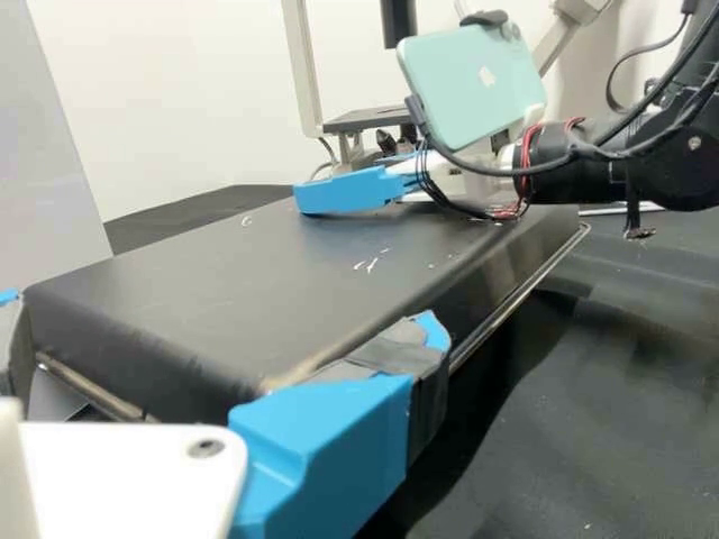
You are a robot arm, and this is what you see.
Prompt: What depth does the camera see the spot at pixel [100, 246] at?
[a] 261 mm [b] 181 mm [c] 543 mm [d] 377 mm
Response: d

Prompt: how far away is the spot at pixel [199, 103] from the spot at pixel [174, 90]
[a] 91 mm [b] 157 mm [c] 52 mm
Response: c

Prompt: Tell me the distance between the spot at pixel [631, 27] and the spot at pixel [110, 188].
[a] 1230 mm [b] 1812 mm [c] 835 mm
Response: c

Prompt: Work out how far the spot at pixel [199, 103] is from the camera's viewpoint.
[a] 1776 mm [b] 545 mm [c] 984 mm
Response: c

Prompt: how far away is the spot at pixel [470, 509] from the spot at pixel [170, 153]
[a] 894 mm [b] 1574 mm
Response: a

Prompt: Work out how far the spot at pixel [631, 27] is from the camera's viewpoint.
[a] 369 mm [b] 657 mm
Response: b

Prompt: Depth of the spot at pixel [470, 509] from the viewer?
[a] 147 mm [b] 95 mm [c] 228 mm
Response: c

